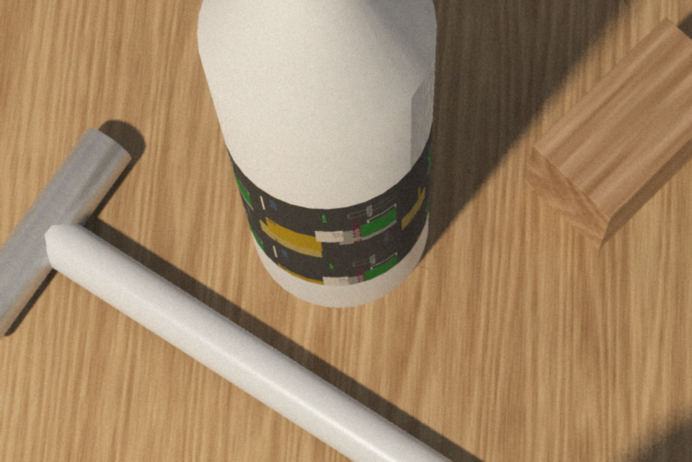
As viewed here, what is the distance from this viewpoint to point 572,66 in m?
0.86

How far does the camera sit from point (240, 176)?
698mm

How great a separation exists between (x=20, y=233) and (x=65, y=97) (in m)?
0.09

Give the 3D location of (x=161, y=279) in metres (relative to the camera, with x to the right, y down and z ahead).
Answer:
(-0.089, 0.023, 0.812)

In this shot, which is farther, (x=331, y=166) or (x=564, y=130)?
(x=564, y=130)

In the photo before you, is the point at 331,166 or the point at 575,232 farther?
the point at 575,232

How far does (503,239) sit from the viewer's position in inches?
32.82

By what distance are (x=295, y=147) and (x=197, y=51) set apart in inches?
10.66

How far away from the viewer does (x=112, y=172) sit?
0.83m

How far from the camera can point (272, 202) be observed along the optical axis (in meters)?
0.69

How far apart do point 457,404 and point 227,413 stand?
11.1cm

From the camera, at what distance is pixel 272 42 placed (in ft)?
1.90

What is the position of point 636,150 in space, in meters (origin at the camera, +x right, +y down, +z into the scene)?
(0.136, -0.038, 0.789)

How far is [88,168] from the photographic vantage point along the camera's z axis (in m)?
0.82

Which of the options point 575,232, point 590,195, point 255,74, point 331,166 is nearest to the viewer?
point 255,74

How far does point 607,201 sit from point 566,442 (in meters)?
0.12

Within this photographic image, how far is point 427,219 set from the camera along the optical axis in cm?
80.1

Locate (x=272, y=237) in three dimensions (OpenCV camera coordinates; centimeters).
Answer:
(-3.3, 0.3, 74.7)

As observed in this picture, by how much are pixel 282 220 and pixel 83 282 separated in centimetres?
15.0

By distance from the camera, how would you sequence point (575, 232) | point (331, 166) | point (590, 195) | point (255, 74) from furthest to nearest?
point (575, 232)
point (590, 195)
point (331, 166)
point (255, 74)

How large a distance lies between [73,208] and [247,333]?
0.11m

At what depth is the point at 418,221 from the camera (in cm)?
76.6
